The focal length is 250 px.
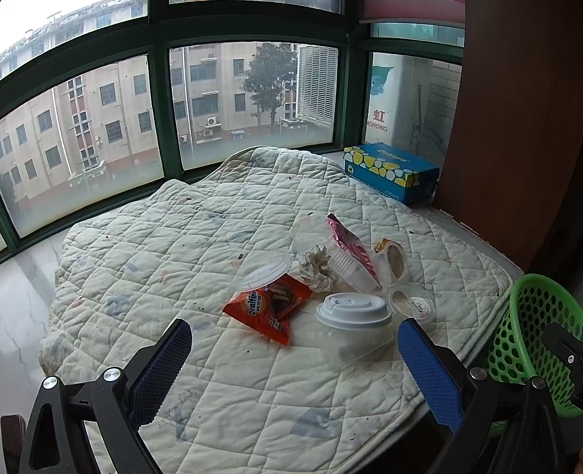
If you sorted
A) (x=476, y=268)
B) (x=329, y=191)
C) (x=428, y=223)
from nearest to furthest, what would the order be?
(x=476, y=268), (x=428, y=223), (x=329, y=191)

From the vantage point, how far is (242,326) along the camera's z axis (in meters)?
0.313

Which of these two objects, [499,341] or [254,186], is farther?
[254,186]

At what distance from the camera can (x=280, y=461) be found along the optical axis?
175 mm

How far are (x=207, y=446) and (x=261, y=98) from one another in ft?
2.705

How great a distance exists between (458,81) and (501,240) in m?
0.947

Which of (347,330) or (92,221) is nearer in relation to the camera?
(347,330)

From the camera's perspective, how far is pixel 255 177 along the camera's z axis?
672mm

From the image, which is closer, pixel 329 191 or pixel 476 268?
pixel 476 268

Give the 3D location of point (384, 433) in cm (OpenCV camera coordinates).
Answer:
(9.7, 20.2, 19.3)

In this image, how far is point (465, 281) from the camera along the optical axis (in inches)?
14.32

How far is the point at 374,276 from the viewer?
1.169 feet

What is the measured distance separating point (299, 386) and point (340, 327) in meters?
0.081

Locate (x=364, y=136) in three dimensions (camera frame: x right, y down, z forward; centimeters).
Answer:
(28.5, -39.6, 92.0)

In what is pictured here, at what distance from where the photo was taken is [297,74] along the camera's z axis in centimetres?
70.7

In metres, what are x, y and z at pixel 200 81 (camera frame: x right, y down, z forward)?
(-0.248, -0.432, 0.576)

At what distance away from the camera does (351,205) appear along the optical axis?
1.826 feet

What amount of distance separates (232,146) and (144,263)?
48.3 cm

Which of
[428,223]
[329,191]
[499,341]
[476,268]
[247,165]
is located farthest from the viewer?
[247,165]

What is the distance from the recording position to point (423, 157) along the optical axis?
1115mm

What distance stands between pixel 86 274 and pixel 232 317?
325 mm

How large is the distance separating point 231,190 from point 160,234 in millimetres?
220

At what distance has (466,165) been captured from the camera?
0.454 m
